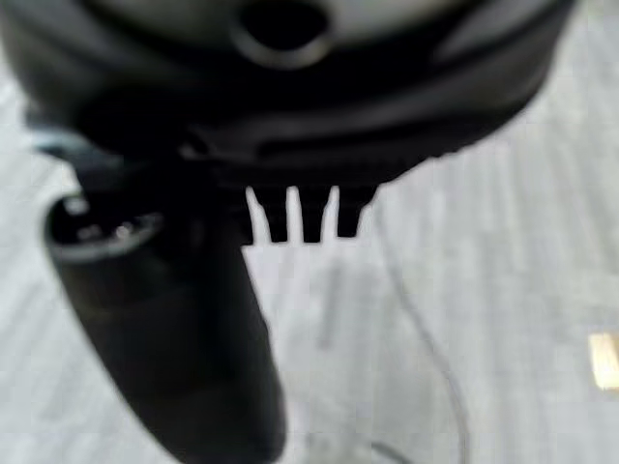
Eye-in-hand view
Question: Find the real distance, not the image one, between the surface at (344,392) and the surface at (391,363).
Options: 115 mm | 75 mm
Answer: 115 mm

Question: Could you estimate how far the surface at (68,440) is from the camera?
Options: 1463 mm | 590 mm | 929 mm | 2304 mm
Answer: 590 mm

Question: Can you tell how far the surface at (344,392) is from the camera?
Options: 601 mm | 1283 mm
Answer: 601 mm

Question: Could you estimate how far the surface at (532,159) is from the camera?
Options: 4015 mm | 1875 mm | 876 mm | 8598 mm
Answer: 876 mm

